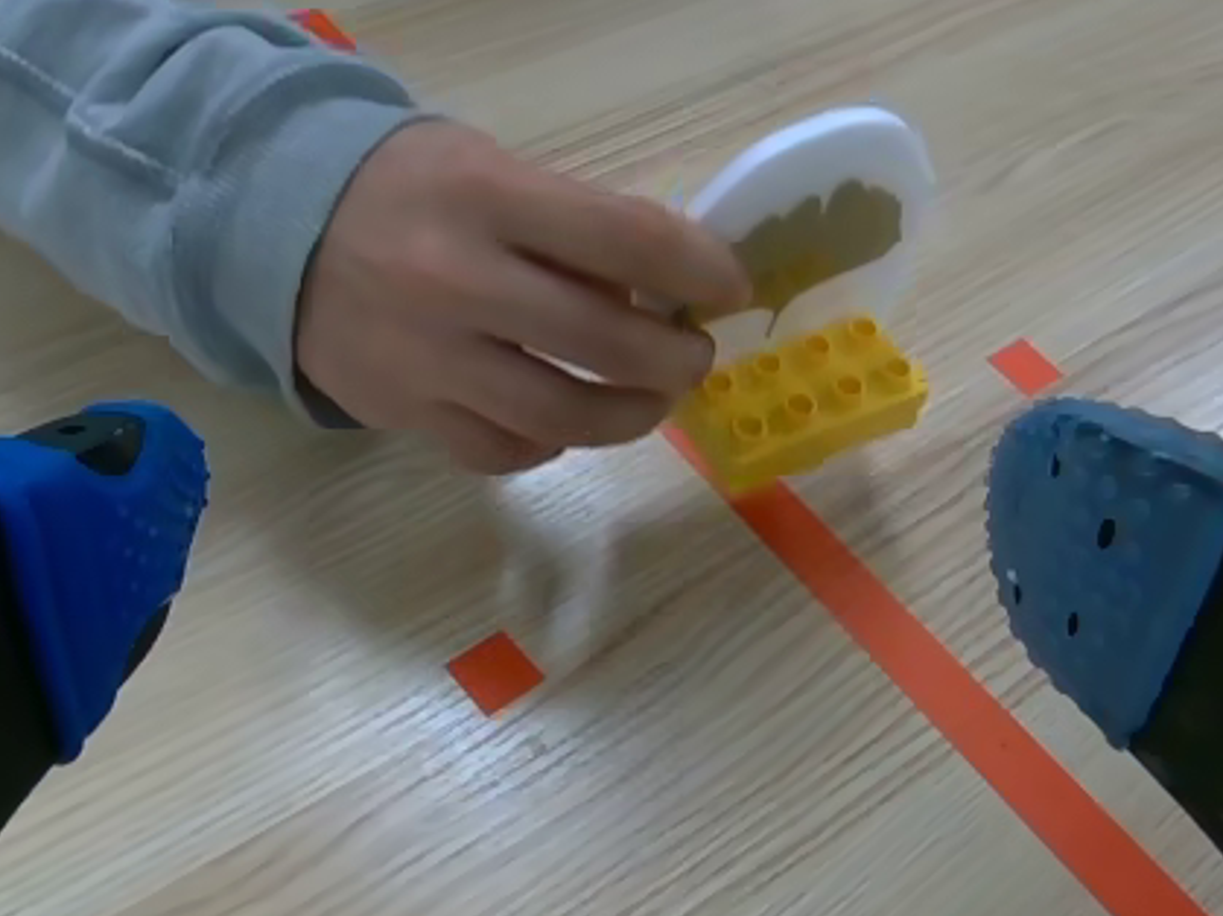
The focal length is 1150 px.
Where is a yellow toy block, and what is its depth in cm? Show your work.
Location: (836, 389)
Edge pixels: (698, 446), (908, 359)
Size in pixels = sqrt((908 - 698)^2 + (446 - 359)^2) = 227 px
Actual size ≈ 6.5 cm
Depth = focal length * actual size / size in pixels = 1150 * 6.5 / 227 = 32.9 cm
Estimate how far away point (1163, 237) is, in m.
0.441
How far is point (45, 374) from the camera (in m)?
0.383
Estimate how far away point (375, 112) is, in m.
0.299
